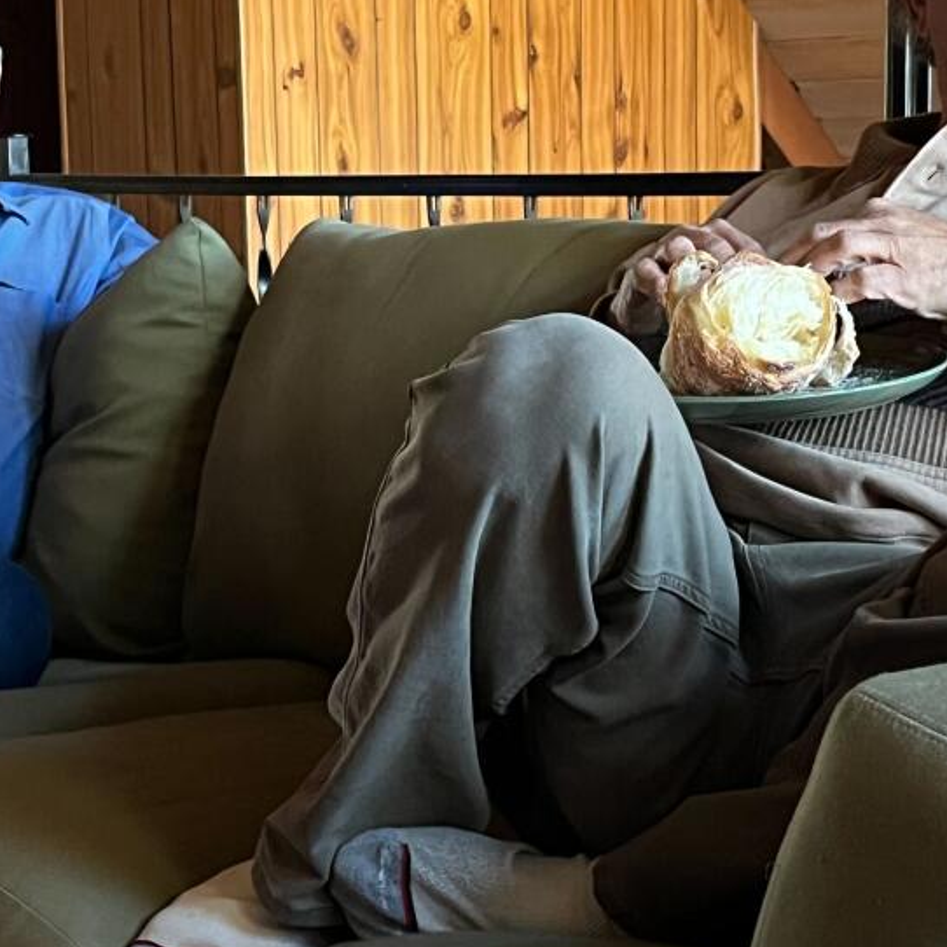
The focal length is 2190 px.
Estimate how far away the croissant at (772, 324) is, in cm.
152.6
